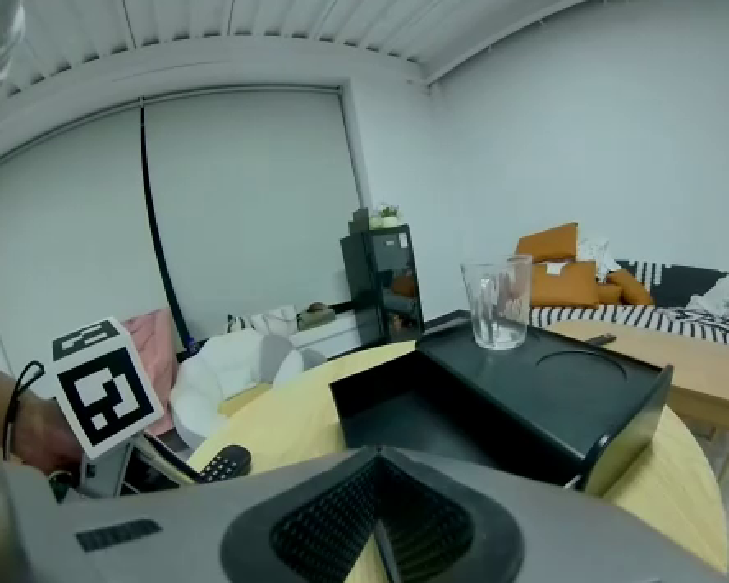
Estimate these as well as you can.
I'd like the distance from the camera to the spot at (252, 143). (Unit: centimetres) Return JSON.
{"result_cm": 190.7}
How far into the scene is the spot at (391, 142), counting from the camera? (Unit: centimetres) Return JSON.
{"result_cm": 225.2}
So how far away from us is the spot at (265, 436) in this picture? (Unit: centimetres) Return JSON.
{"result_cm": 29.0}
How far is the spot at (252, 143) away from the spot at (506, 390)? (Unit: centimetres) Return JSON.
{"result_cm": 243.3}
